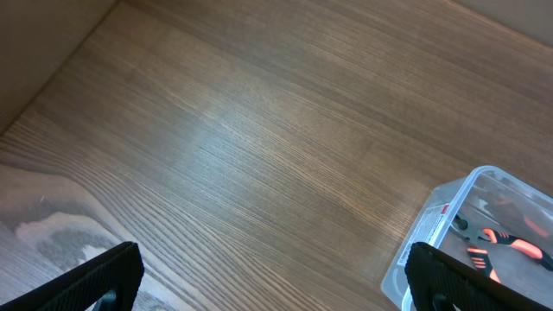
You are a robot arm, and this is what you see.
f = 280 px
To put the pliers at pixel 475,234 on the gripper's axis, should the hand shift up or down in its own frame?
Shift down.
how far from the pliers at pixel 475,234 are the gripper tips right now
380 mm from the fingertips.
